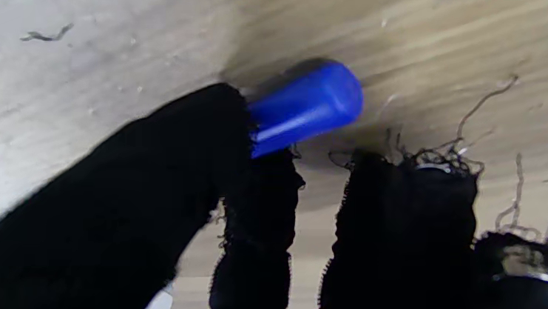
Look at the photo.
Which lies at a shorter distance from the camera: point (503, 189) or point (424, 134)? Return JSON. Answer: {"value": "point (424, 134)"}
Is the separation between point (202, 59) and the camera under 0.15 m? Return JSON. Answer: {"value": true}
I want to know how far point (80, 75) is from point (503, 189). (Unit: m) A rough figure will do. Return JSON. Answer: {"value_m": 0.14}
Using depth, how far is point (424, 134) from point (324, 46)? (Unit: m) A rough figure will do. Return JSON. Answer: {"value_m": 0.04}
Distance of point (29, 76) from the lens? (Unit: m) A rough figure will do. Return JSON. Answer: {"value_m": 0.12}
In three-dimensional space, how far apart are point (29, 76) and point (202, 59)? (Unit: m) A rough figure will do. Return JSON. Answer: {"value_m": 0.05}
For this image, is point (207, 58) less than 0.2 m away from the camera? Return JSON. Answer: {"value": true}
